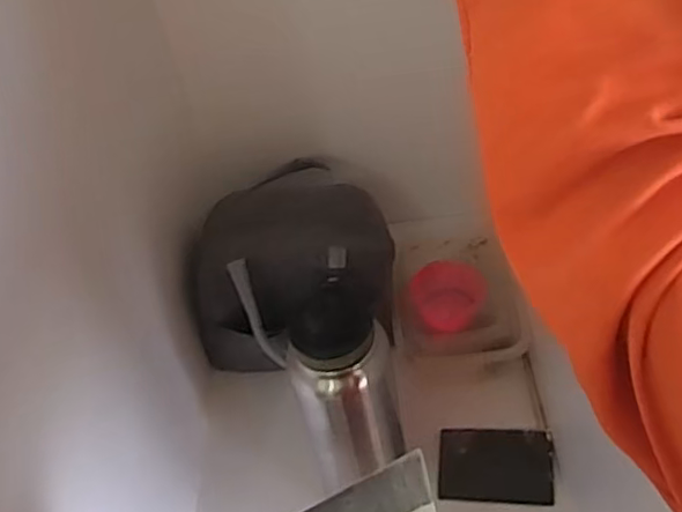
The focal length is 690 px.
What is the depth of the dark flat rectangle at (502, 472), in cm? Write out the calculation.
Endpoints: (437, 468), (555, 468)
Physical size ≈ 11.6 cm
Size in pixels = 555 - 437 = 118 px
Depth = focal length × physical size / size in pixels = 690 × 11.6 / 118 = 67.8 cm
